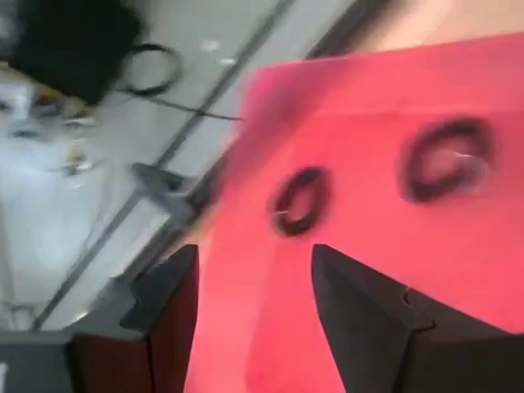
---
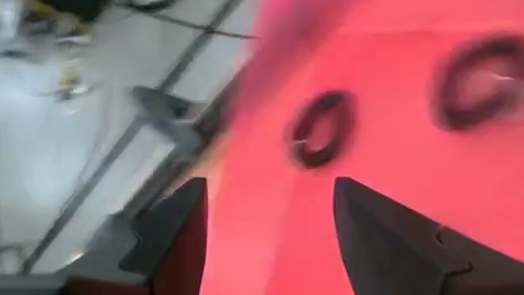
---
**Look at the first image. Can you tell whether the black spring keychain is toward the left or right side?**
Right.

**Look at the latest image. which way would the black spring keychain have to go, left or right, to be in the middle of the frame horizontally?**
Left.

